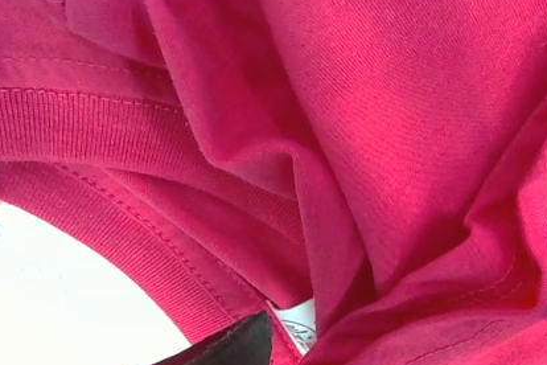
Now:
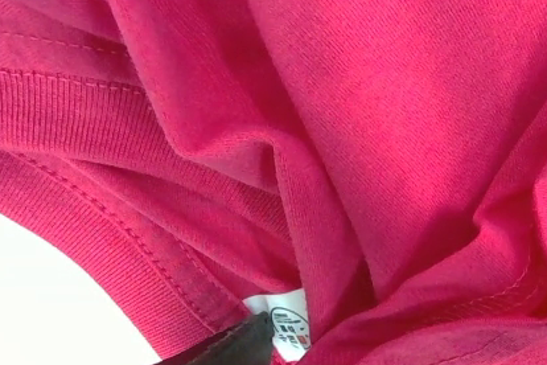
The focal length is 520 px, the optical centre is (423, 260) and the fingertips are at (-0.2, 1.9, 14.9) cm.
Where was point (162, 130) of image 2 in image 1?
[196, 142]
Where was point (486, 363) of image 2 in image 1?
[476, 351]
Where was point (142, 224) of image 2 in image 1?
[171, 228]
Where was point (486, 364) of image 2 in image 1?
[476, 352]
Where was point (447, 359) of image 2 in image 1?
[441, 347]
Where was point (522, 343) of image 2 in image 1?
[508, 332]
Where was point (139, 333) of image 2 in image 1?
[173, 324]
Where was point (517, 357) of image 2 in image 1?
[502, 347]
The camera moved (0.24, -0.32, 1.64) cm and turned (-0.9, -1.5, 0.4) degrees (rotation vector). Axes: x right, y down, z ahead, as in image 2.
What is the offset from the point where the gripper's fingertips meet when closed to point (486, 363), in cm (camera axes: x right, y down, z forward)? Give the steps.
Match in image 1: (476, 351)
Lens distortion: small
With the camera's turn undone = (476, 351) rotated by (0.9, 1.5, -0.4) degrees = (490, 342)
Disparity in y = 342 - 363 = -21 px
Pixels from centre = 342 - 260 = 82 px
Depth = (focal length * move down - pixels from centre * move ahead) / disparity = (520 * (-0.32) - 82 * 1.64) / (-21) = (-166.4 - 134.48) / (-21) = -300.88 / (-21) = 14.3 cm
Right of the camera = (x - centre x) * depth / focal length = (486 - 423) * 14.3 / 520 = 1.7 cm
Down from the camera = (y - centre y) * depth / focal length = (363 - 260) * 14.3 / 520 = 2.8 cm
Offset = (right, down, depth) - fingertips = (1.7, 2.8, 14.3) - (-0.2, 1.9, 14.9) = (1.9, 0.9, -0.6) cm
If I closed now, would that point be between the fingertips? yes
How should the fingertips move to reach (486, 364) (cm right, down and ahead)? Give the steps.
Match in image 1: (476, 352)
Lens distortion: small
With the camera's turn undone = (476, 352) rotated by (0.9, 1.5, -0.4) degrees = (490, 343)
Disparity in y = 343 - 364 = -21 px
Pixels from centre = 343 - 260 = 83 px
Depth = (focal length * move down - pixels from centre * move ahead) / disparity = (520 * (-0.32) - 83 * 1.64) / (-21) = (-166.4 - 136.12) / (-21) = -302.52 / (-21) = 14.4 cm
Right of the camera = (x - centre x) * depth / focal length = (486 - 423) * 14.4 / 520 = 1.7 cm
Down from the camera = (y - centre y) * depth / focal length = (364 - 260) * 14.4 / 520 = 2.9 cm
Offset = (right, down, depth) - fingertips = (1.7, 2.9, 14.4) - (-0.2, 1.9, 14.9) = (1.9, 1.0, -0.5) cm
If I closed now, would that point be between the fingertips? yes
